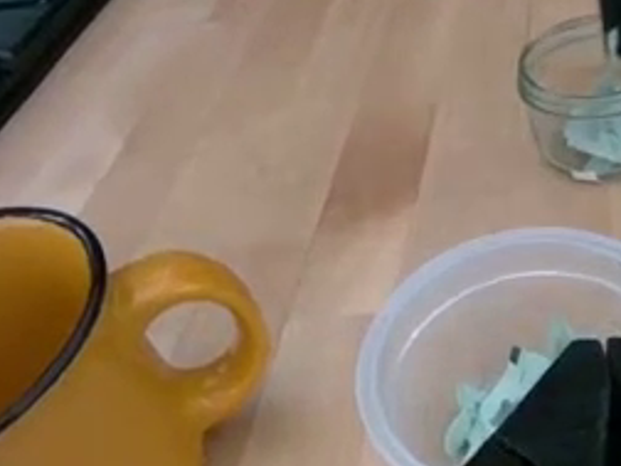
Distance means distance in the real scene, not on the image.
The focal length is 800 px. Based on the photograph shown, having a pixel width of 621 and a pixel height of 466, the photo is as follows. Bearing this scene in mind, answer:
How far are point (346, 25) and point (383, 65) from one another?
0.065 metres

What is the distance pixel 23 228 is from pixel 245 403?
104 mm

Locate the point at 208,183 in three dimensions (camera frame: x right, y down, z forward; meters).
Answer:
(-0.051, -0.026, 0.452)

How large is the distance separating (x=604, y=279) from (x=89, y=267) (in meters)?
0.165

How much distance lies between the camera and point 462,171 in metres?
0.395

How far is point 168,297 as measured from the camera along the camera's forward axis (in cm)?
27.3

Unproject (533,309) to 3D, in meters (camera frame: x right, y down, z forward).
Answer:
(0.080, 0.028, 0.278)

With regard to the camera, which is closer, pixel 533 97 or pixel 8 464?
pixel 8 464

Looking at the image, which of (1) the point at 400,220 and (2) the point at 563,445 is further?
(1) the point at 400,220

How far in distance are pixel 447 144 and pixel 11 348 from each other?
0.218 metres

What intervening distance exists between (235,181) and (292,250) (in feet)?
0.238

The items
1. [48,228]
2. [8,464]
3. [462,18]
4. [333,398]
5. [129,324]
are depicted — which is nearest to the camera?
[8,464]

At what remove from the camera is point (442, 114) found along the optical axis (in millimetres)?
434

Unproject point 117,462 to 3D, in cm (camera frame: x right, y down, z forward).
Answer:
(-5.7, 7.0, 26.5)

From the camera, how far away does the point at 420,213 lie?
381mm

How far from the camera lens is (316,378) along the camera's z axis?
0.328 metres

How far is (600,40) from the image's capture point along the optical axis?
0.365m

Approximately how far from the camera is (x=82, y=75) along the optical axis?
594 mm

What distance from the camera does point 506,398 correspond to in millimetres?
277

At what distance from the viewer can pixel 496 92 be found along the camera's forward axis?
17.12 inches

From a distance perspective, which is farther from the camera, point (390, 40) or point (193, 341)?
point (390, 40)

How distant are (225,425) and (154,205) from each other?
16.2cm

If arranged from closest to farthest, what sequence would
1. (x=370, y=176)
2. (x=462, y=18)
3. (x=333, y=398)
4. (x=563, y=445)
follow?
(x=563, y=445)
(x=333, y=398)
(x=370, y=176)
(x=462, y=18)
